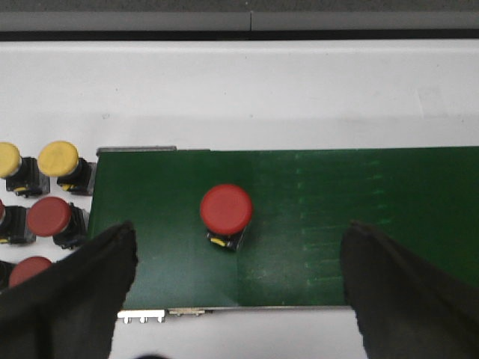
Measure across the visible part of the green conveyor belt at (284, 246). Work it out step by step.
Actual size ~ 14.0 cm
Edges: (283, 151), (285, 305)
Size in pixels = sqrt((285 - 283)**2 + (305 - 151)**2) = 154 px
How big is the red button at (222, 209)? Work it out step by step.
Actual size ~ 4.1 cm
Edges: (200, 209), (252, 209)
Size in pixels = 252 - 200 = 52 px
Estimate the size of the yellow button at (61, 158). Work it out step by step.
Actual size ~ 3.7 cm
Edges: (38, 158), (78, 158)
Size in pixels = 78 - 38 = 40 px
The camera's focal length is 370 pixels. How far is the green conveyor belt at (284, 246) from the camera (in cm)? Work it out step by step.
Depth = focal length * actual size / size in pixels = 370 * 14.0 / 154 = 33.6 cm
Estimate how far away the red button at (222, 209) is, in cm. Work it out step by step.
Depth = focal length * actual size / size in pixels = 370 * 4.1 / 52 = 29.2 cm
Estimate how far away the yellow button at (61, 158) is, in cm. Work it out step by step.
Depth = focal length * actual size / size in pixels = 370 * 3.7 / 40 = 34.2 cm
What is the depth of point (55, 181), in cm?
42.0
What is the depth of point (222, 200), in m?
0.293
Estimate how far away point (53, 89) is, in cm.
46.7
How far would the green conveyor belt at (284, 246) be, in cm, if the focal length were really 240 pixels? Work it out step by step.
Depth = focal length * actual size / size in pixels = 240 * 14.0 / 154 = 21.8 cm
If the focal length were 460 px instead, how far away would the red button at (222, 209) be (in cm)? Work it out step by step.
Depth = focal length * actual size / size in pixels = 460 * 4.1 / 52 = 36.3 cm
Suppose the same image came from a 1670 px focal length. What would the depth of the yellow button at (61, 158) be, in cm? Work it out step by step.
Depth = focal length * actual size / size in pixels = 1670 * 3.7 / 40 = 154.5 cm
